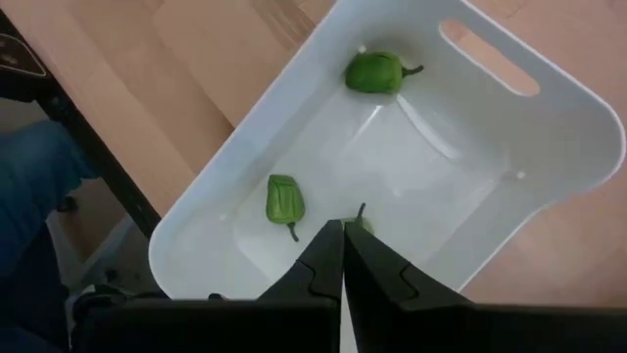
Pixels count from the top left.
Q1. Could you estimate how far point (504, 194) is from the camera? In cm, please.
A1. 19.5 cm

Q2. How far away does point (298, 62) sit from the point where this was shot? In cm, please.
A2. 15.3 cm

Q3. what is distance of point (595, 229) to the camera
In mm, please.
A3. 202 mm

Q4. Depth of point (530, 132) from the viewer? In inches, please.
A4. 6.8 in

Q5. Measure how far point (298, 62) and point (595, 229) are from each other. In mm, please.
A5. 214 mm

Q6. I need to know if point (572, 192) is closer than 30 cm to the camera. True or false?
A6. True

